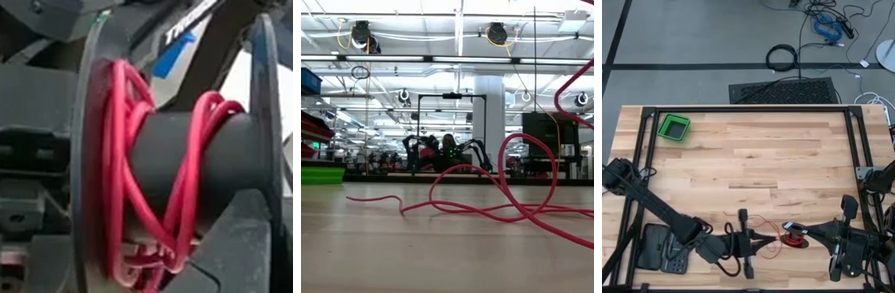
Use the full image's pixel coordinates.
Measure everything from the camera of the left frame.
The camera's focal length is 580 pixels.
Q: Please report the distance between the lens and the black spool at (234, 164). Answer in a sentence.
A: The black spool at (234, 164) sits about 0.115 m away.
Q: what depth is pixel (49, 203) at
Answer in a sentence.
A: The depth is 0.279 m.
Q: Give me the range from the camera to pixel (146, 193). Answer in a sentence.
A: The camera is 0.121 m from pixel (146, 193).
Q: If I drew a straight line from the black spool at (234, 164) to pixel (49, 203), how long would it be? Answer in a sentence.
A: That's roughly 0.177 m.
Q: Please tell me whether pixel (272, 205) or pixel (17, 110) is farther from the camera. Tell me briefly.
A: Pixel (17, 110), I'd say.
